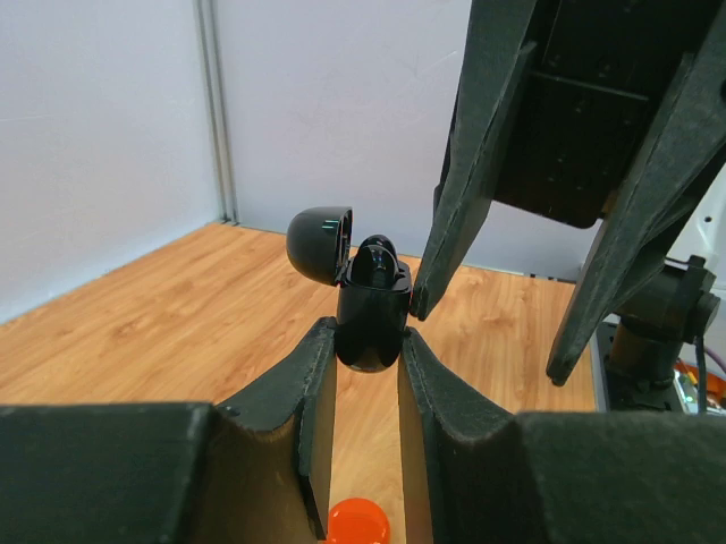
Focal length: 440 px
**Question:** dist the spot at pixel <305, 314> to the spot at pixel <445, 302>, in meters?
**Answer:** About 0.199 m.

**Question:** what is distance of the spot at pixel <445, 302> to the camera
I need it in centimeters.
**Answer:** It's roughly 63.9 cm from the lens.

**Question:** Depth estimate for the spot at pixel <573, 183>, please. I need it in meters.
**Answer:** The depth is 0.156 m.

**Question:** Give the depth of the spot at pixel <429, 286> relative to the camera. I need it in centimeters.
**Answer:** Close to 12.1 cm.

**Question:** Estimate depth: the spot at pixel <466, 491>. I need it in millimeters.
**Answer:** About 54 mm.

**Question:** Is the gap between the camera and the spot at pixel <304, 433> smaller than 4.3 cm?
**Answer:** no

